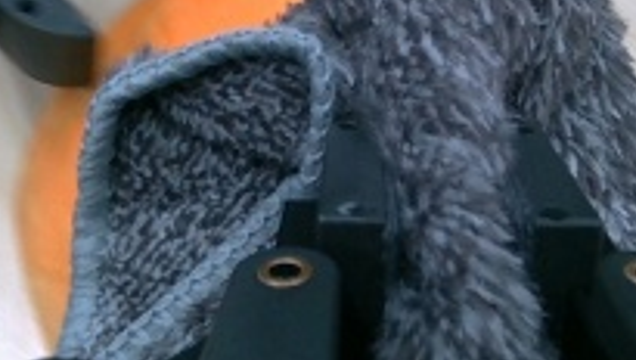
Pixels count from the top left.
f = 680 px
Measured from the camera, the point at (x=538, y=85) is 9.5 centimetres away.
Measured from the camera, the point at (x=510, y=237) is 7.5 centimetres away.
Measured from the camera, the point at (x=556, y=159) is 8.2 centimetres away.
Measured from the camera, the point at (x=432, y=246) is 7.4 centimetres away.
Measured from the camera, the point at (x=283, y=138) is 9.6 centimetres away.
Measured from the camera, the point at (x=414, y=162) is 7.9 centimetres away.
